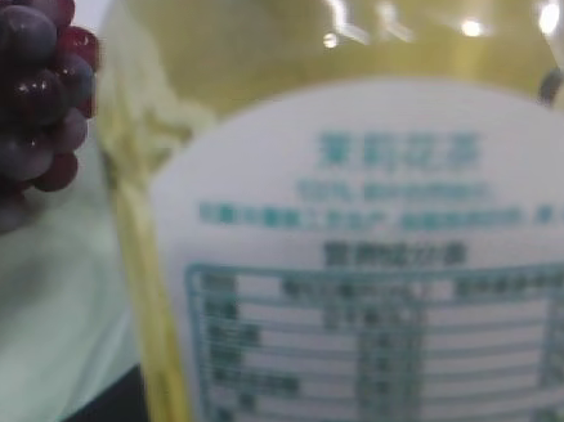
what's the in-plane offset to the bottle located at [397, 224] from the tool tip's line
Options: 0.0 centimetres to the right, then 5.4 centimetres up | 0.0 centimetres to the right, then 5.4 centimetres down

0.0 centimetres to the right, then 5.4 centimetres up

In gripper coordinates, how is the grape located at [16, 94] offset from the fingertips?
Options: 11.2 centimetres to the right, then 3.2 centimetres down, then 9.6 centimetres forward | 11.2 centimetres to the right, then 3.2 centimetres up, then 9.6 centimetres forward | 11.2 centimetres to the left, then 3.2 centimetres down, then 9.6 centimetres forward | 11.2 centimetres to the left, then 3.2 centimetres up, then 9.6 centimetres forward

11.2 centimetres to the left, then 3.2 centimetres up, then 9.6 centimetres forward

